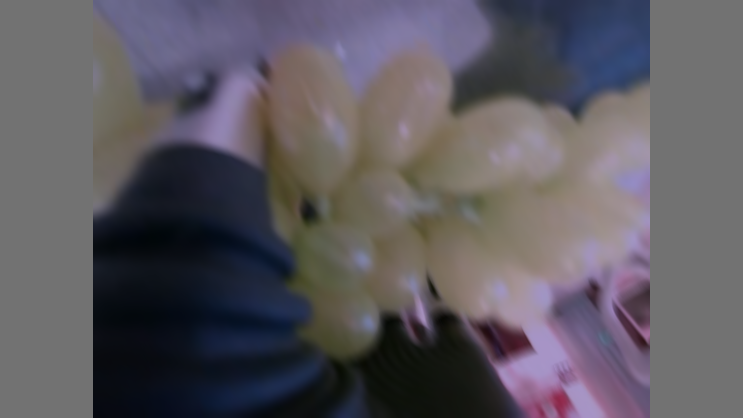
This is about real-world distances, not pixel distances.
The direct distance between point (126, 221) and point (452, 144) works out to 6.8 cm.
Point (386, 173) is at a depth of 6.2 cm.
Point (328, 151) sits 5.7 cm from the camera.
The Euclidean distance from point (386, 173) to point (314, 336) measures 4.1 cm.
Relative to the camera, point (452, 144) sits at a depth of 6.7 cm.
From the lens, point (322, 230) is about 6.0 cm away.
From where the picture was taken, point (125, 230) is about 4.7 cm away.
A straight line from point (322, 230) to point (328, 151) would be 1.7 cm long.
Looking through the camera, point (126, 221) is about 4.7 cm away.
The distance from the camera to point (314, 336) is 6.5 cm.
